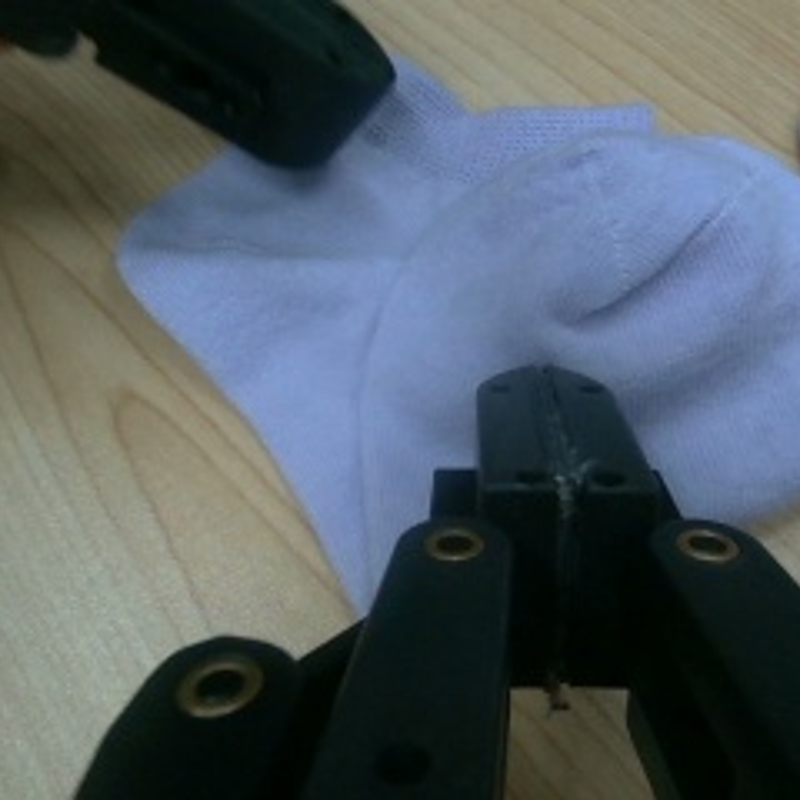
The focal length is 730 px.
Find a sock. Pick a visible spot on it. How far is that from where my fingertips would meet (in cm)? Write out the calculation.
Where the fingertips would meet: at (522, 441), depth ≈ 11.2 cm
Sock: at (505, 241), depth ≈ 10.5 cm
Forward = object depth - fingertip depth = 10.5 - 11.2 = -0.7 cm
Right of the fingertips ≈ -0.3 cm
Down from the fingertips ≈ -2.9 cm
Distance = √(forward² + right² + down²) = √((-0.7)² + (-0.3)² + (-2.9)²) = 3.0 cm
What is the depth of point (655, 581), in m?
0.069
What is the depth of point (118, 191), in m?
0.144
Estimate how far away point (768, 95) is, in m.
0.151
